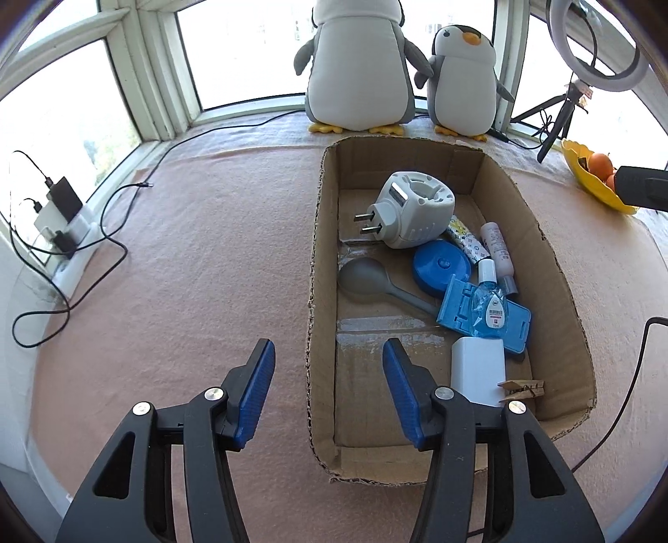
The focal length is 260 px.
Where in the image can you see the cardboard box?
(323,234)

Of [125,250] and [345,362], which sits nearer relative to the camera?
[345,362]

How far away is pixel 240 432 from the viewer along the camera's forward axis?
6.6 cm

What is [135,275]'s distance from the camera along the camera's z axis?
0.228 m

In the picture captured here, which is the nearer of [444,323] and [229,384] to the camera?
[229,384]

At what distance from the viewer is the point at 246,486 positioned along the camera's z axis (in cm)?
12.3

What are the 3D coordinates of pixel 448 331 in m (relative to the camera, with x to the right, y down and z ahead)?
(0.086, 0.039, 0.172)

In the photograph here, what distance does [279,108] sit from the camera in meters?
0.436

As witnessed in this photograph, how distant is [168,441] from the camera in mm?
62

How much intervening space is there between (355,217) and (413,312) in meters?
0.102

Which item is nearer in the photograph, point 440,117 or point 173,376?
point 173,376

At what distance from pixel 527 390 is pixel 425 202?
5.80 inches

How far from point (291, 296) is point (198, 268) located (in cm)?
10.2

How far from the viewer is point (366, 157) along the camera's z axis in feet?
0.781

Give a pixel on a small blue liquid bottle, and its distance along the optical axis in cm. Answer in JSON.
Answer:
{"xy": [488, 304], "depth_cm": 14.5}

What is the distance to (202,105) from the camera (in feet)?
1.493

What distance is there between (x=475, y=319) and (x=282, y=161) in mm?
298

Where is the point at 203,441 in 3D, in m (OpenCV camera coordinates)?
(-0.036, 0.047, 0.057)

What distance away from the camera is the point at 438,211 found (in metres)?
0.177
